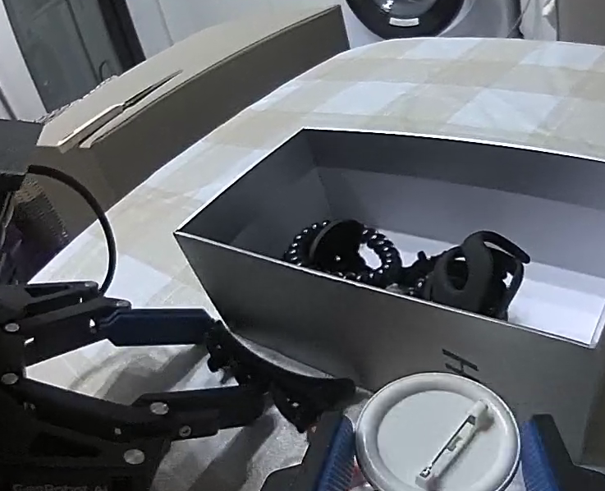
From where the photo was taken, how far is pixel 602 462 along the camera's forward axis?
5.51 inches

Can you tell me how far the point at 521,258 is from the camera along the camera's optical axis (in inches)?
6.67

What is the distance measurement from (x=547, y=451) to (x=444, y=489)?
0.03 m

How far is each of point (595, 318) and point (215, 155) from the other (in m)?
0.37

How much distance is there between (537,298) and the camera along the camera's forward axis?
21.0 centimetres

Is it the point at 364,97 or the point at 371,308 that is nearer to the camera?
the point at 371,308

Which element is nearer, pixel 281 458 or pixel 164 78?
pixel 281 458

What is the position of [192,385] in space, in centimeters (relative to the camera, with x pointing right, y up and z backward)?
(-5.7, -6.7, -24.3)

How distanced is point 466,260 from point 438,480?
0.262ft

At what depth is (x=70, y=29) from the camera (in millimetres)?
2075

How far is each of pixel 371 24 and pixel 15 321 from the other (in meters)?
1.50

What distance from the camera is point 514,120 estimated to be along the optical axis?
355mm

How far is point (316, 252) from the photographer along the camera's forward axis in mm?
227

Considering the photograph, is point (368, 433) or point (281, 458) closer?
point (368, 433)

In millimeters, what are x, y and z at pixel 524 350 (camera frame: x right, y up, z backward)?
(60, -29, -126)

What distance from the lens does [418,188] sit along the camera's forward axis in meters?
0.25

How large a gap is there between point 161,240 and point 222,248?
184mm

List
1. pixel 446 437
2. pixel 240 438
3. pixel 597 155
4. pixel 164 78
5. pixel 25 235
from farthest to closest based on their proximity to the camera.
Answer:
pixel 25 235, pixel 164 78, pixel 597 155, pixel 240 438, pixel 446 437

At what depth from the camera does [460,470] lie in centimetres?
11.3

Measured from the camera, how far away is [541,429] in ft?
0.32

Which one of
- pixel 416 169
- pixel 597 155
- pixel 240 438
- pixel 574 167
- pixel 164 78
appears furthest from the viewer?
pixel 164 78

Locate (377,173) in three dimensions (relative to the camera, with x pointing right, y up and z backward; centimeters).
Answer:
(3.8, 3.8, -26.2)

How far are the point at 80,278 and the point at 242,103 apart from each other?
33.7cm
